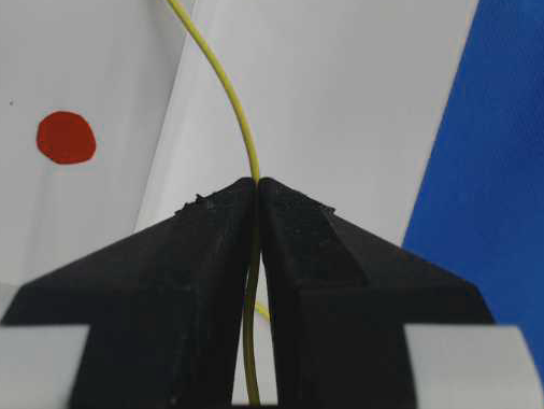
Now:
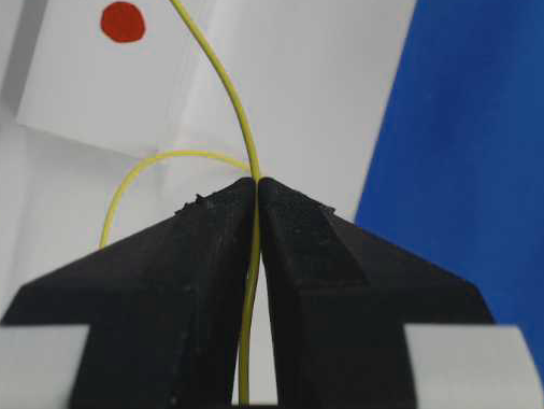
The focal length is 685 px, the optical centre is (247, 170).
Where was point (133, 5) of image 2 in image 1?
[79, 116]
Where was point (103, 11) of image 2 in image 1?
[40, 124]
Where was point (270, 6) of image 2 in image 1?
[260, 100]
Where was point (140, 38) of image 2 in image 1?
[88, 158]
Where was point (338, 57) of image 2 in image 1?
[347, 161]
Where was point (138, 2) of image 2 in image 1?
[84, 113]
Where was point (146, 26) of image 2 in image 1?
[95, 143]
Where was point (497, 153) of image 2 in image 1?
[543, 265]
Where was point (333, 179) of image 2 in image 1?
hidden
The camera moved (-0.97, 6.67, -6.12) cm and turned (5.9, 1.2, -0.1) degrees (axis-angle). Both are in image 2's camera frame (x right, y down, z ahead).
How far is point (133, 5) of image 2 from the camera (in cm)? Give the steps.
In image 1: (79, 116)
Lens distortion: small
Corrected for the turn = (79, 116) rotated by (-5.9, -1.2, 0.1) degrees = (64, 186)
Disparity in y = 186 - 5 = 181 px
Pixels from centre = 186 - 170 = 16 px
Depth = (focal length · move down - pixels from centre · move ahead) / disparity = (685 · 6.67 - 16 · (-6.12)) / 181 = (4568.95 - (-97.92)) / 181 = 4666.87 / 181 = 25.8 cm
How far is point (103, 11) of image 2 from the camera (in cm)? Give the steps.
In image 1: (40, 124)
Lens distortion: small
Corrected for the turn = (40, 124) rotated by (-5.9, -1.2, 0.1) degrees = (25, 194)
Disparity in y = 194 - 11 = 183 px
Pixels from centre = 194 - 170 = 24 px
Depth = (focal length · move down - pixels from centre · move ahead) / disparity = (685 · 6.67 - 24 · (-6.12)) / 183 = (4568.95 - (-146.88)) / 183 = 4715.83 / 183 = 25.8 cm
